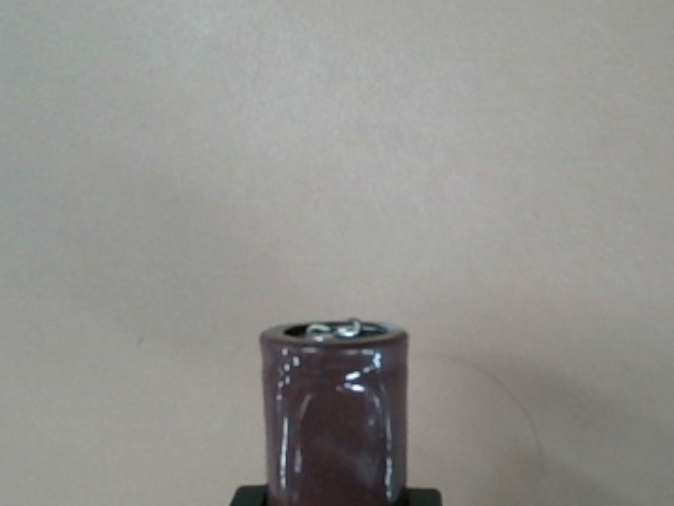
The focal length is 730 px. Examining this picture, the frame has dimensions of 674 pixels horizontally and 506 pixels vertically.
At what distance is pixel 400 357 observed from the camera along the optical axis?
0.483 feet

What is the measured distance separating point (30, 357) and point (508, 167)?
21.2 centimetres

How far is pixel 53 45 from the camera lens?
12.08 inches

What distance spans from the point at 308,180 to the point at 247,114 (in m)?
0.036

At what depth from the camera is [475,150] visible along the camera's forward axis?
26.5 cm

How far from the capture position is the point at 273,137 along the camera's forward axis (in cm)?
28.4

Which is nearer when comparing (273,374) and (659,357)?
(273,374)

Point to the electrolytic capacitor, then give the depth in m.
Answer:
[335, 458], 0.140 m

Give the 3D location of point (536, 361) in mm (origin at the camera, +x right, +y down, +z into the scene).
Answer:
(73, 40, 260)

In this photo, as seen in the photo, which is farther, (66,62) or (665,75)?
(66,62)

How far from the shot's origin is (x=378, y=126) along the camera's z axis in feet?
0.898

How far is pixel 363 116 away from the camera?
0.902 ft

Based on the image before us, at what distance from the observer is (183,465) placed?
0.969ft

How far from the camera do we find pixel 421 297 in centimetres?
27.0

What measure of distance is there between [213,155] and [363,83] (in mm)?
65

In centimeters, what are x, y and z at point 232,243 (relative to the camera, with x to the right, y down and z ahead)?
(-4.1, -0.3, 28.9)

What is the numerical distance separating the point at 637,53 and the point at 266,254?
0.508ft

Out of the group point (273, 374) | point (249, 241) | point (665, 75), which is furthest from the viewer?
point (249, 241)
